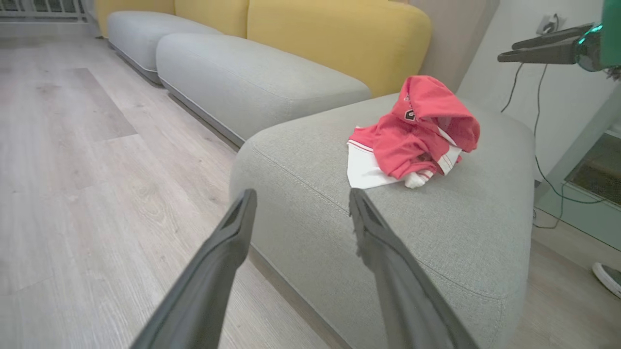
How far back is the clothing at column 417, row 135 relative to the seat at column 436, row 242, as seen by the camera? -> The clothing at column 417, row 135 sits 6.2cm further back.
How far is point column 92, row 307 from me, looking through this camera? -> The camera is 47.6cm from point column 92, row 307.
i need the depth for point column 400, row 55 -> About 102.7cm.
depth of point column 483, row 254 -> It's roughly 32.0cm from the lens.
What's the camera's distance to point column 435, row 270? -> Point column 435, row 270 sits about 30.9cm away.
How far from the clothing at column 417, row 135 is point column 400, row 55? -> 80.0cm
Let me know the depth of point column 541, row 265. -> Roughly 77.9cm from the viewpoint.
